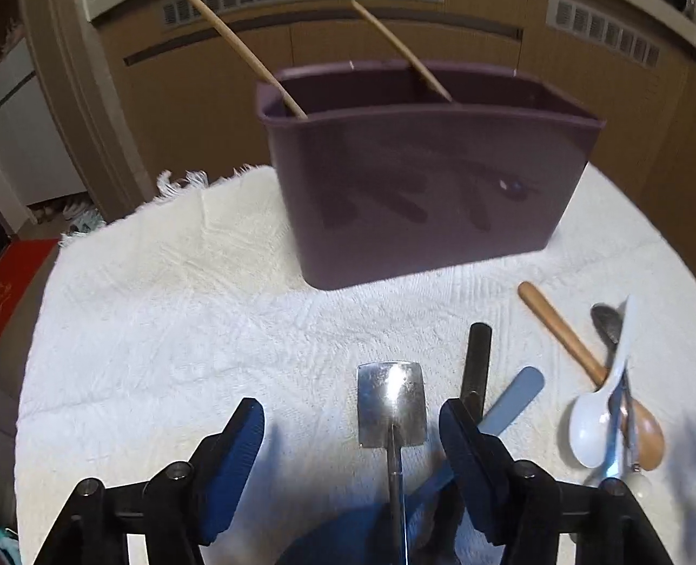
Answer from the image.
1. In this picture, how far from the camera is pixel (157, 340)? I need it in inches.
around 6.9 inches
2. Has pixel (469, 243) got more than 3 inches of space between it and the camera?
yep
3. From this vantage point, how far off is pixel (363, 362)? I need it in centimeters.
around 16.3 centimeters
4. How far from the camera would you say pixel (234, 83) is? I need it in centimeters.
around 62.4 centimeters
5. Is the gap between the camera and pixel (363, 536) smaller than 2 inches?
nope
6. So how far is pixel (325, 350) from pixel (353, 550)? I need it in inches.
around 3.9 inches
